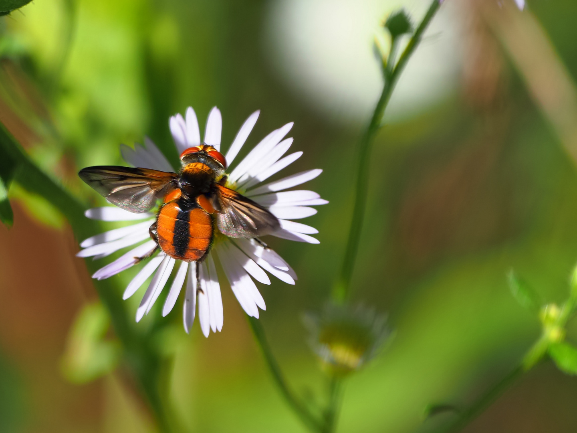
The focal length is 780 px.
* **est. distance point column 440, row 366 to the white daisy flower near column 224, row 247:** 4cm
* **est. distance the orange and black fly near column 184, row 203 to point column 516, row 261:** 5cm
* **point column 3, row 7 depth estimate:** 5cm
* **point column 440, row 366 compared to point column 261, row 252, nearer:** point column 261, row 252
